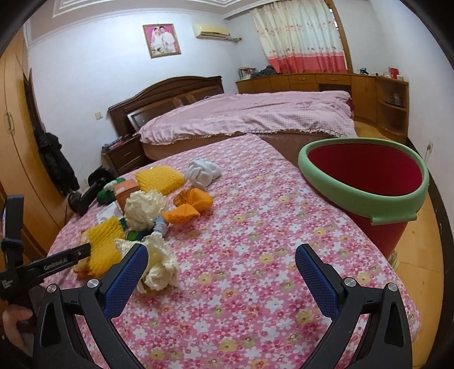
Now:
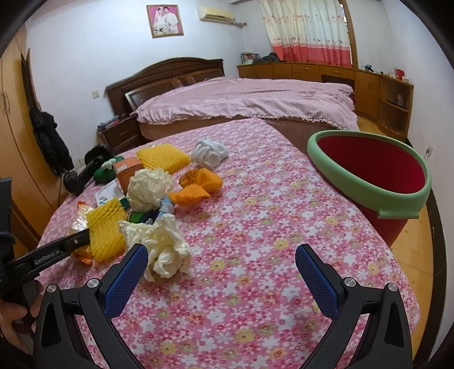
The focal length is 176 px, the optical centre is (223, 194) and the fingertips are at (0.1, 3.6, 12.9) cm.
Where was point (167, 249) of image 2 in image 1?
[157, 264]
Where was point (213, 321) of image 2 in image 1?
[199, 331]
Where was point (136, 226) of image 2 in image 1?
[130, 244]
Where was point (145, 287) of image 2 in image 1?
[139, 298]
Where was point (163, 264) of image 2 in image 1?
[153, 277]
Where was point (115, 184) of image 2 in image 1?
[115, 205]
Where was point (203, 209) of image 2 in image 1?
[195, 227]
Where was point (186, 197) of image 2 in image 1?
[177, 216]
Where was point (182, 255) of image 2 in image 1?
[169, 269]
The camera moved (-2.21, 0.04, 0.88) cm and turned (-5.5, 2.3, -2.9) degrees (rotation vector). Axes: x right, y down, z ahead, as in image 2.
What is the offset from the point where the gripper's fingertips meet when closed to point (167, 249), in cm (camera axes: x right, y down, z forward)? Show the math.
Same point in image 1: (157, 264)
Lens distortion: too large to triangulate
Estimated depth: about 13.8 cm
Right of the camera: about -4.7 cm
Down from the camera: about 4.7 cm
From the fingertips = (right, down, depth) - fingertips = (-4.7, 4.7, 13.8) - (0.1, 3.6, 12.9) = (-4.8, 1.1, 0.9) cm
If I closed now, would that point be between the fingertips? maybe
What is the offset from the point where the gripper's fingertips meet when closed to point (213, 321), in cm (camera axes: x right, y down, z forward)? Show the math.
Same point in image 1: (199, 331)
Lens distortion: too large to triangulate
Estimated depth: about 10.9 cm
Right of the camera: about -0.7 cm
Down from the camera: about 9.7 cm
From the fingertips = (right, down, depth) - fingertips = (-0.7, 9.7, 10.9) - (0.1, 3.6, 12.9) = (-0.8, 6.1, -2.0) cm
If I closed now, would that point be between the fingertips? no
